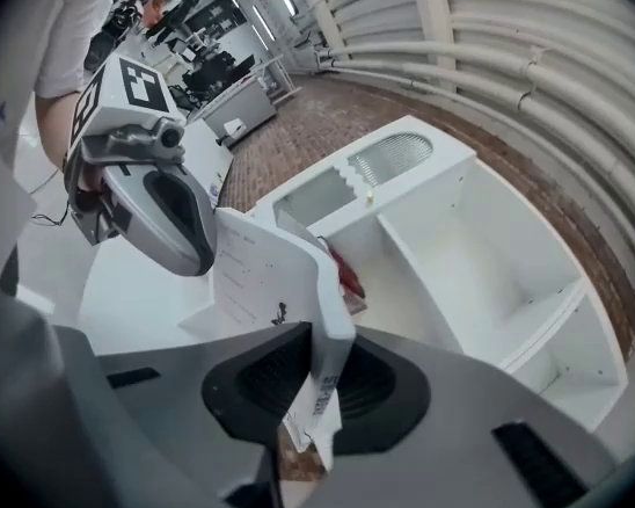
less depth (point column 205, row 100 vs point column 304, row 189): point column 304, row 189
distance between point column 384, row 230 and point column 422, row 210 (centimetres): 16.6
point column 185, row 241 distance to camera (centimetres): 10.5
